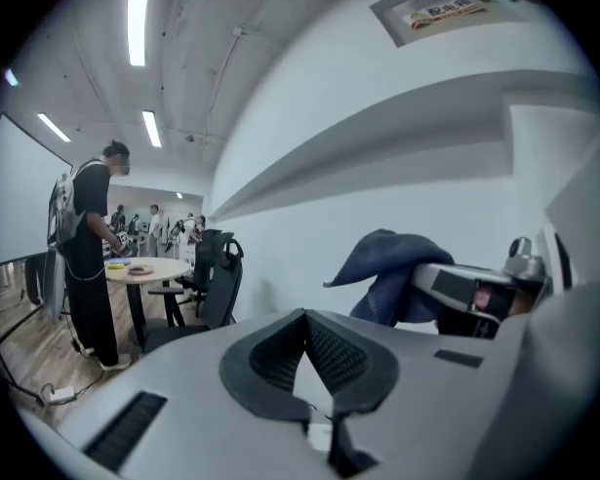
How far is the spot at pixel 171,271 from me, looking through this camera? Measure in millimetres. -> About 1117 millimetres.
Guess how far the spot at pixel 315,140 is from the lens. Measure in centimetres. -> About 43.2 centimetres.
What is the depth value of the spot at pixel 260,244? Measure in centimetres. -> About 108.4 centimetres.
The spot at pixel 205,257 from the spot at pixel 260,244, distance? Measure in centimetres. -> About 109.4 centimetres.
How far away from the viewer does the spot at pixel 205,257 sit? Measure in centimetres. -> About 167.9 centimetres.
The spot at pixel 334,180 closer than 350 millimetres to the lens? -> No.
